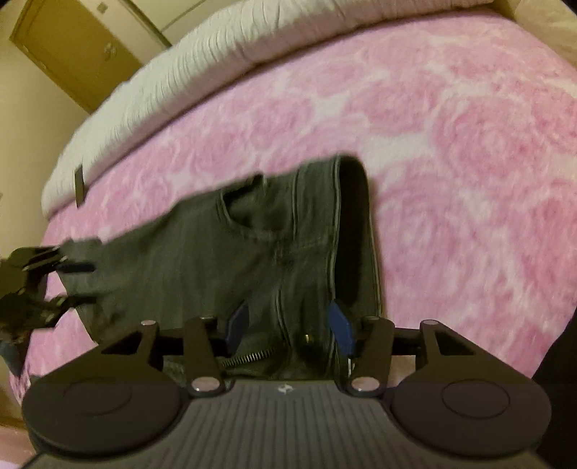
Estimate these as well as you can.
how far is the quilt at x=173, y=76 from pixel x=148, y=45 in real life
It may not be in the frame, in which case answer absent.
1559 mm
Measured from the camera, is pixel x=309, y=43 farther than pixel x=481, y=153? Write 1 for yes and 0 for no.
1
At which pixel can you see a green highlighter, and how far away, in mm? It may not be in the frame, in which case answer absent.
absent
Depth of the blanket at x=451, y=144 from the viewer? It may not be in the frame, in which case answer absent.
196 mm
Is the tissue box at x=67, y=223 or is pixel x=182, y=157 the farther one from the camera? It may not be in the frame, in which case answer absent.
absent
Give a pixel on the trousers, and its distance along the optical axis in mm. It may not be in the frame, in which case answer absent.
x=224, y=249, 236 mm
